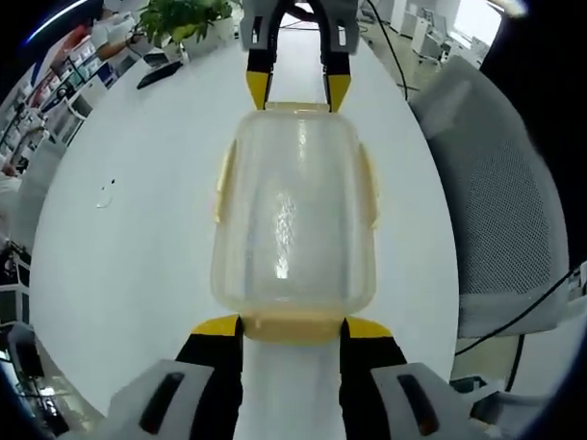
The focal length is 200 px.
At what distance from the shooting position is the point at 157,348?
17.8cm

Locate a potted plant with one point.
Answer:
[185,7]

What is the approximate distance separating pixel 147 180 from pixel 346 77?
12.54 inches

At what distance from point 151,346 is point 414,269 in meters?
0.35

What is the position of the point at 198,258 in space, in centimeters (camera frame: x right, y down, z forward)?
(-11.2, 4.5, 22.1)

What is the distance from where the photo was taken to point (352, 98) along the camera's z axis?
31.7 cm

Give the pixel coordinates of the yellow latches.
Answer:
[221, 182]

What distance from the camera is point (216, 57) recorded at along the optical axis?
0.43 metres

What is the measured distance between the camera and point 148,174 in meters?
0.27

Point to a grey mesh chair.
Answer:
(497, 177)

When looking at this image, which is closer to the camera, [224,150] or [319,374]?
[319,374]

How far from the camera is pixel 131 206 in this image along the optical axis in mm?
253

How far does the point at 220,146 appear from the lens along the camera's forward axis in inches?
11.06

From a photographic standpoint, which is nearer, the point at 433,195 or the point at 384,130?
the point at 433,195

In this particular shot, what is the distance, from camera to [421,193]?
24.2 cm

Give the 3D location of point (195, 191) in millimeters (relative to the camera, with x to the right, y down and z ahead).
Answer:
(-133, -40, 254)

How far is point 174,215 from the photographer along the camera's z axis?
243mm

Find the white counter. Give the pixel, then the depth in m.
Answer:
(124,226), 0.241 m

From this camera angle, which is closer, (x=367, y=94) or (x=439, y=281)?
(x=439, y=281)

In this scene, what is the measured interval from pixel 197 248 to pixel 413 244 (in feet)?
0.86

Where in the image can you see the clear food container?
(295, 217)

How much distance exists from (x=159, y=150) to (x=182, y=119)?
0.08 meters
